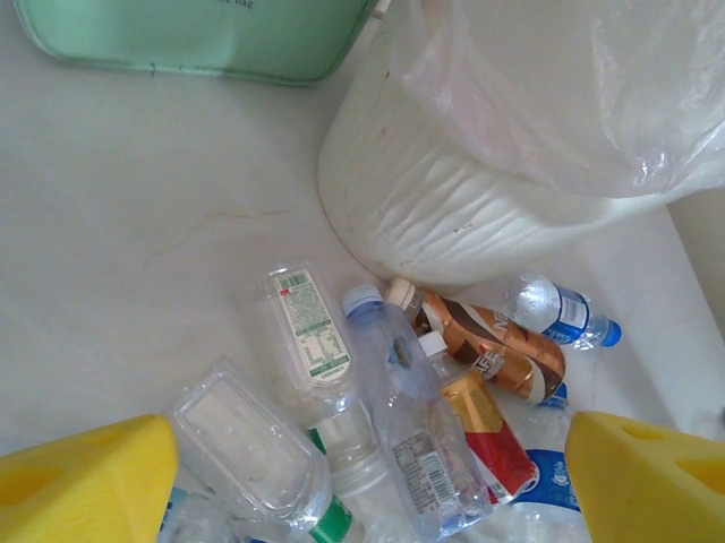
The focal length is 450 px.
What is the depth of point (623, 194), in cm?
21.5
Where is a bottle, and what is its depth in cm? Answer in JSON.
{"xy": [432, 464], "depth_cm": 27.0}
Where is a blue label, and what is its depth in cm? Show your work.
Position in the image: (552, 489)
Edge pixels: (547, 503), (556, 452)
Size in the image = sqrt((556 - 547)^2 + (503 - 452)^2) = 52 px
Physical size: about 3.9 cm
Distance = focal length * physical size / size in the image = 450 * 3.9 / 52 = 33.8 cm
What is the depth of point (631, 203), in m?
0.246
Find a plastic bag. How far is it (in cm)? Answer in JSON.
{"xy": [587, 96], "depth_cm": 18.1}
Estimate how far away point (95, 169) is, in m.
0.332
